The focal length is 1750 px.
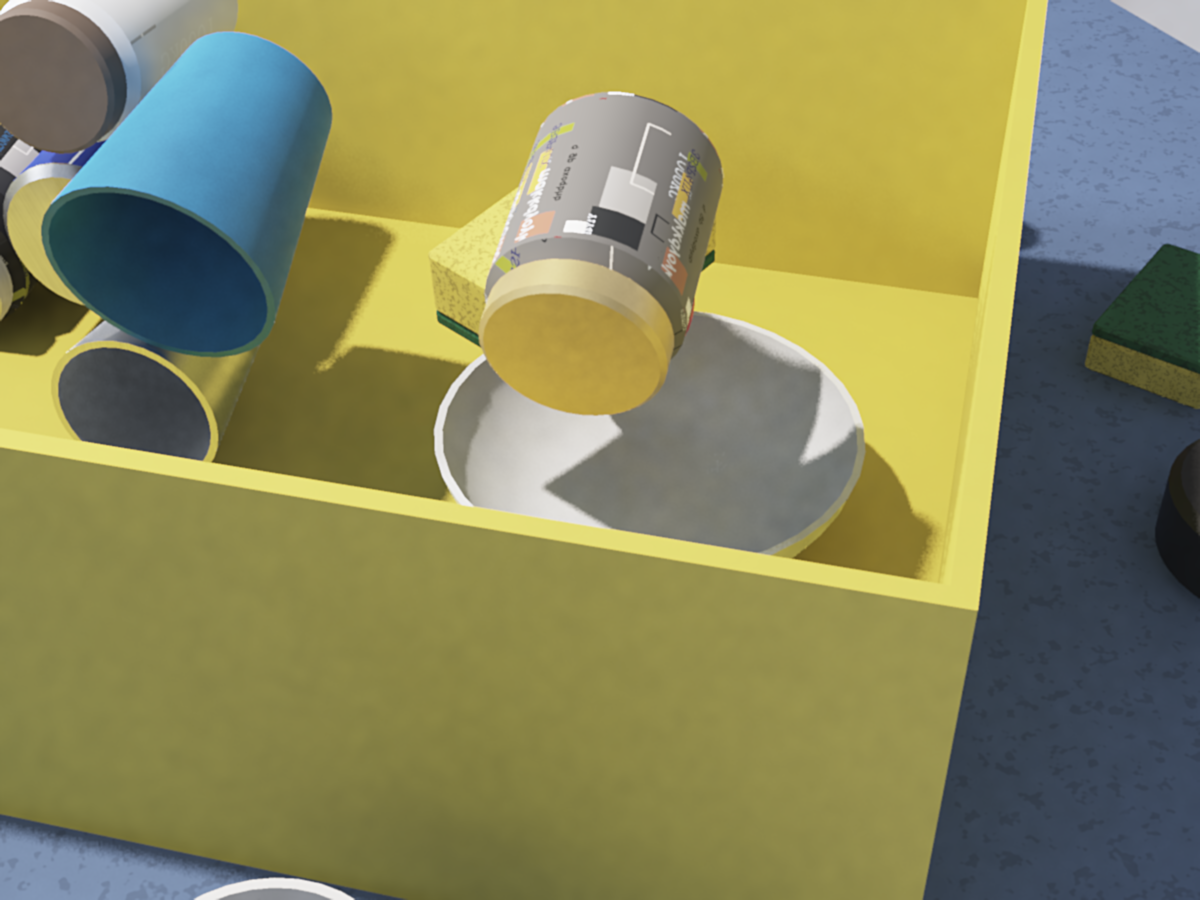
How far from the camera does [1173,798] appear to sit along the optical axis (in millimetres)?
606

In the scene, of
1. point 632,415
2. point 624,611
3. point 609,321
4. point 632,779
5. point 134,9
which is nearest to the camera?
point 624,611

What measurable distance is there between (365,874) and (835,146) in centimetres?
40.9

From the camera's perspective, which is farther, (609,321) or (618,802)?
(609,321)

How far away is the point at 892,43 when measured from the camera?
30.28 inches

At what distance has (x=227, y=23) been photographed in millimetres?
777

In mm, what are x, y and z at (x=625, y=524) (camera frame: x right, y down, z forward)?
(10, 30, 706)

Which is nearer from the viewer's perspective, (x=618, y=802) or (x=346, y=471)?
(x=618, y=802)

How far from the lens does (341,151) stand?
87.5 cm

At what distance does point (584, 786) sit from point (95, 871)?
18.1 centimetres

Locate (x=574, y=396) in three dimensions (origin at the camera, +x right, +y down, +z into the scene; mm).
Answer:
(-8, -18, 584)

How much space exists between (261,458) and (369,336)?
0.316 feet

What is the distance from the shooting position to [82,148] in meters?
0.703

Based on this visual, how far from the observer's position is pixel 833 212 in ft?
2.718

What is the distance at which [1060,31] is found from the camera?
3.501 ft

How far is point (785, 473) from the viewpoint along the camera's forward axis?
2.363 feet

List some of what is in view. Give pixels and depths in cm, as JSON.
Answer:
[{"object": "jar", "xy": [601, 254], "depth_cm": 55.3}, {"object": "bowl", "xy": [674, 457], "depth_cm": 73.9}]

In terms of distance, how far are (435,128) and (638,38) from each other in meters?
0.117
